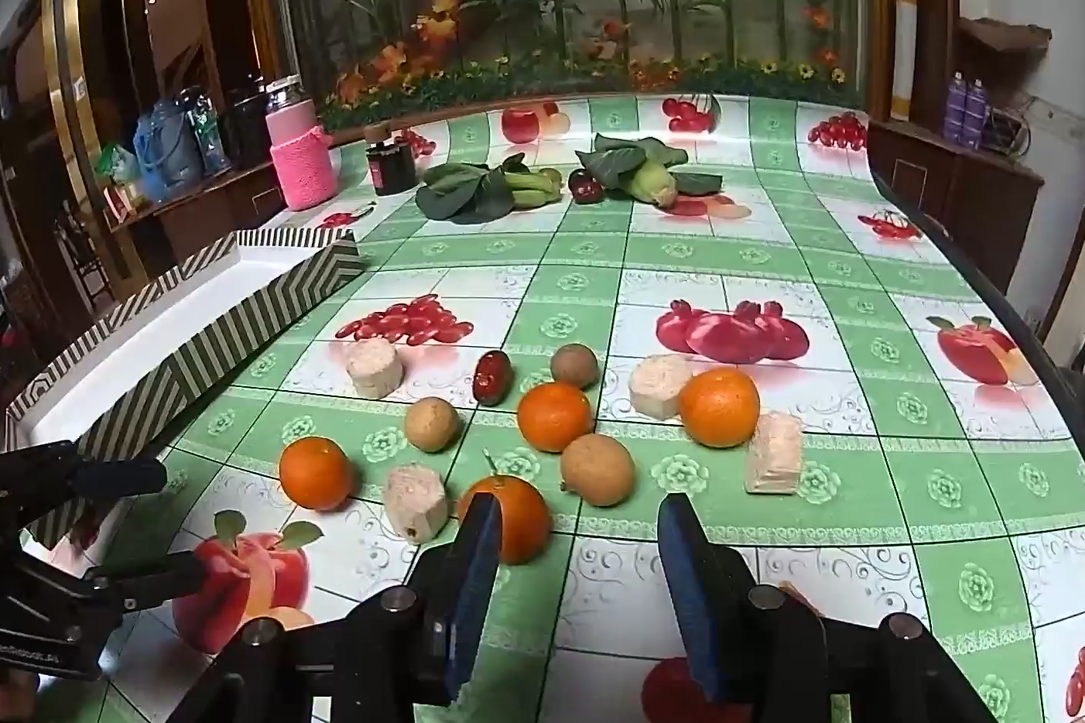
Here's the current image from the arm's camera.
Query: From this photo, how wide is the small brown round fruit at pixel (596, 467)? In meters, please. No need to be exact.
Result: 0.03m
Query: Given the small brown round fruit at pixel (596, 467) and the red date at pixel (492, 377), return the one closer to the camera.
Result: the small brown round fruit
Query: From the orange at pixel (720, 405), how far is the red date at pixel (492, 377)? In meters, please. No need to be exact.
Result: 0.10m
